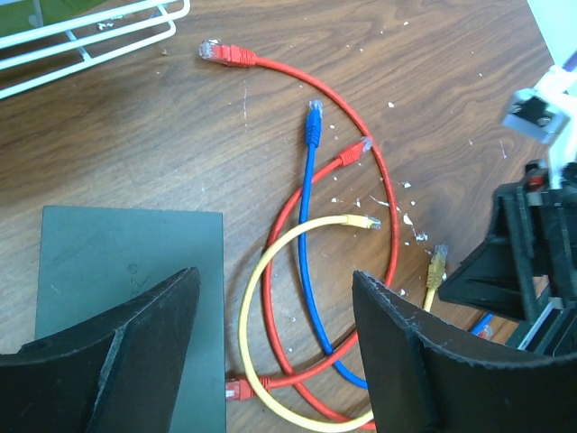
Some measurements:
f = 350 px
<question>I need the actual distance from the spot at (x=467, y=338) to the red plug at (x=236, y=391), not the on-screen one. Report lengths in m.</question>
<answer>About 0.187 m</answer>
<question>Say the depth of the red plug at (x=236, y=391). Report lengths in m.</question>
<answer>About 0.227 m</answer>
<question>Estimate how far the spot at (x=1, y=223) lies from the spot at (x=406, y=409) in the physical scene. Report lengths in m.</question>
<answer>About 0.228 m</answer>
